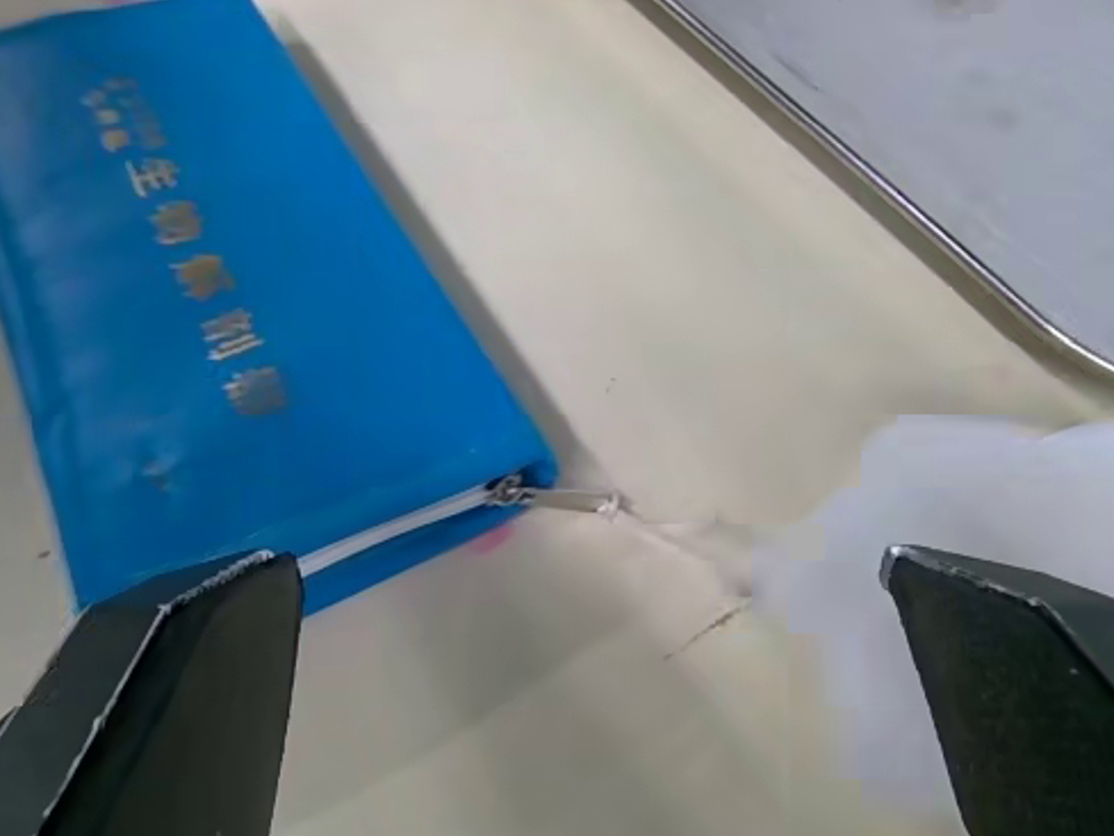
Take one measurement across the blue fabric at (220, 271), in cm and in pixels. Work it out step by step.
Physical span: about 8.2 cm
Opposite edges: (8, 335), (394, 219)
Span in the image = sqrt((394 - 8)^2 + (335 - 219)^2) = 403 px
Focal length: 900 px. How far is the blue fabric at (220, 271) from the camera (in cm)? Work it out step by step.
Depth = focal length * physical span / span in the image = 900 * 8.2 / 403 = 18.3 cm
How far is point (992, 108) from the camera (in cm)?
23.5
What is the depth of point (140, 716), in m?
0.061
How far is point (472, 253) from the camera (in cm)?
20.9
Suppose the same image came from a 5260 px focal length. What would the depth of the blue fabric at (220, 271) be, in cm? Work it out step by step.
Depth = focal length * physical span / span in the image = 5260 * 8.2 / 403 = 107.0 cm
